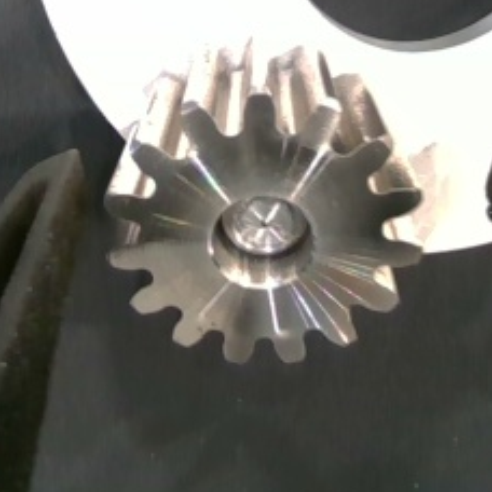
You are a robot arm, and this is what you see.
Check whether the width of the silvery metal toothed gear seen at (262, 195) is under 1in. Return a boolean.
False
